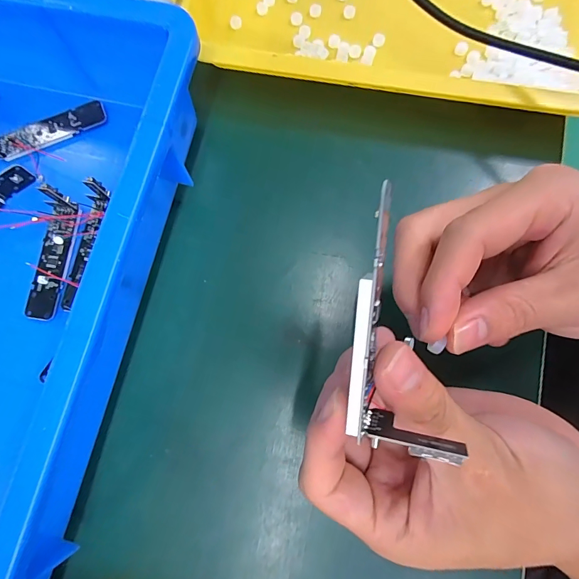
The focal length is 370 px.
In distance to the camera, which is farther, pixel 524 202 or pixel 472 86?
pixel 472 86

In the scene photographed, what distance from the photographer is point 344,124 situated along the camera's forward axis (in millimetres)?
263

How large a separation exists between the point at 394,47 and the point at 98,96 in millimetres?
219

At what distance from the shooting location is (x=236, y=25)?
0.923 feet

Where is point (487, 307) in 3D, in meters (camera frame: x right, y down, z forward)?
(0.076, 0.007, 0.141)

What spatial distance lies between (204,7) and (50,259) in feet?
0.676

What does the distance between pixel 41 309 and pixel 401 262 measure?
22.0 centimetres

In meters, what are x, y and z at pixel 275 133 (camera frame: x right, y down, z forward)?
(-0.010, -0.111, 0.265)

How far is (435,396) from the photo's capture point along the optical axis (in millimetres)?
122

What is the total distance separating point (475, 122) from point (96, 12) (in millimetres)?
239

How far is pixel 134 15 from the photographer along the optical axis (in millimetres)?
199

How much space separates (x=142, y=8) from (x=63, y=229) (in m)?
0.138

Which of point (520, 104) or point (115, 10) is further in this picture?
point (520, 104)

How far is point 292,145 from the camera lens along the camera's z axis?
0.882 feet

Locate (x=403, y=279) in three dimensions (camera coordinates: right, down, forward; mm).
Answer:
(49, -4, 160)

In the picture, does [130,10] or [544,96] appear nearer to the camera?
[130,10]

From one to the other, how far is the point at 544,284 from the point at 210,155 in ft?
0.719

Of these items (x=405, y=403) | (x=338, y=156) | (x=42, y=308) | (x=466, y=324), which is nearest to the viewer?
(x=405, y=403)

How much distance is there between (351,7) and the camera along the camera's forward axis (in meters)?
0.284

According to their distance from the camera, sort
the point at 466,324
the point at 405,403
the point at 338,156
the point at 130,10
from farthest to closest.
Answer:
1. the point at 338,156
2. the point at 130,10
3. the point at 466,324
4. the point at 405,403

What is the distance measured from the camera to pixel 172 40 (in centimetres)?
20.3

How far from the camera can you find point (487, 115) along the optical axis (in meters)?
0.249

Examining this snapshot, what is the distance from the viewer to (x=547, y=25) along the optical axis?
0.274 meters
